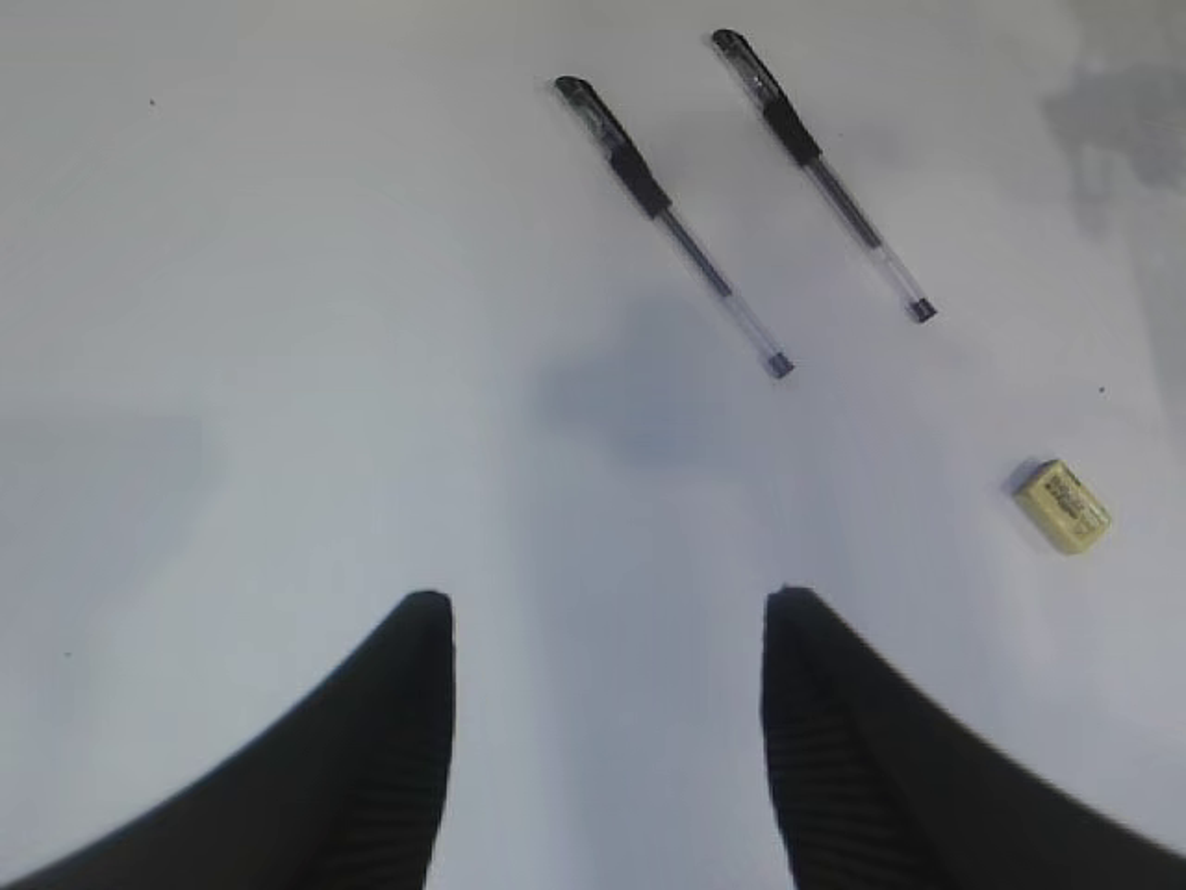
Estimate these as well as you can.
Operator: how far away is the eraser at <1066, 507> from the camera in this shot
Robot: 36.6 centimetres.
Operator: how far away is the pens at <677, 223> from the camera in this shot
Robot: 37.1 centimetres.
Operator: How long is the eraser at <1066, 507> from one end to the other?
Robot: 3.5 centimetres.
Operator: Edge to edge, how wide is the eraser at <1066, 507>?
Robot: 2.3 centimetres.
